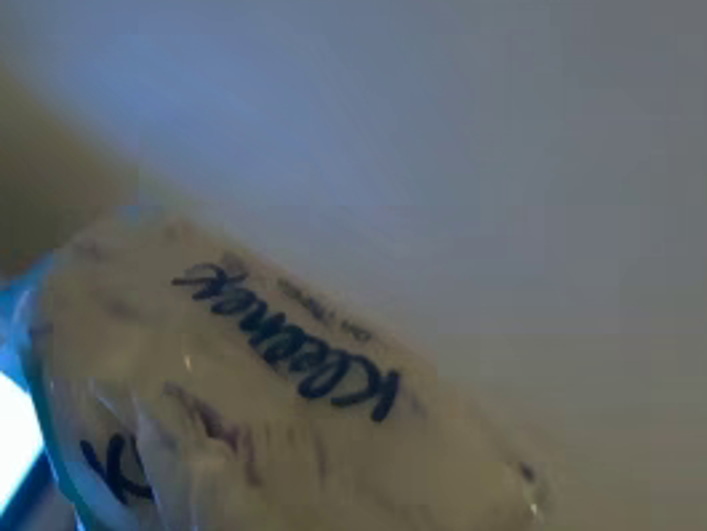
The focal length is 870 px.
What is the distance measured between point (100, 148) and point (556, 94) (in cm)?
10.7

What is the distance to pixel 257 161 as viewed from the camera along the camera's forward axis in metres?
0.200

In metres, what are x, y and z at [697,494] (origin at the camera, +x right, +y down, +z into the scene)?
(0.084, 0.057, 0.214)

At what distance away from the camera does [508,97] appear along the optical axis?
6.92 inches

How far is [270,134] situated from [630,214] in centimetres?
7.8

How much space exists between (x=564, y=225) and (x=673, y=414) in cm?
5.5

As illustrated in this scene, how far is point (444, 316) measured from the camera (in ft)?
0.683

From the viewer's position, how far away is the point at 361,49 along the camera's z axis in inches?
7.04

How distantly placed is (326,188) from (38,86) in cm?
7.4

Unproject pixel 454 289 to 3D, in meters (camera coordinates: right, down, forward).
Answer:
(0.023, 0.006, 0.203)

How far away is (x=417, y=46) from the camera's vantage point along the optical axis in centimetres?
17.5

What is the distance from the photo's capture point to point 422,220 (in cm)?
19.6

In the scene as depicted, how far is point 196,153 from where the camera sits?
0.203m

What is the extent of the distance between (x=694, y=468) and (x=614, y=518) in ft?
0.090

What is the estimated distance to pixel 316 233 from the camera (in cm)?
20.6

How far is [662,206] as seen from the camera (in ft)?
0.586

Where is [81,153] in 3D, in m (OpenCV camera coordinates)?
(-0.067, -0.027, 0.213)
